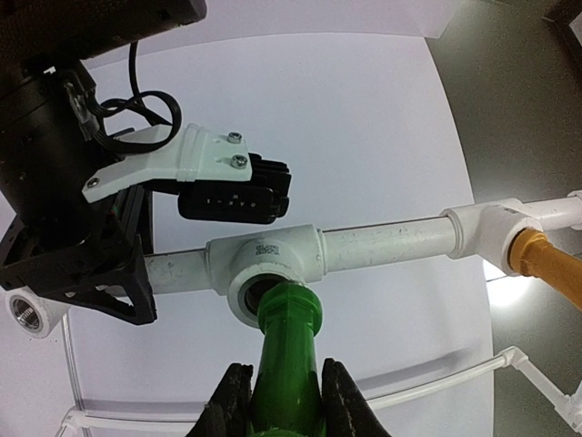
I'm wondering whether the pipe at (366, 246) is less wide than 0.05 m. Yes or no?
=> yes
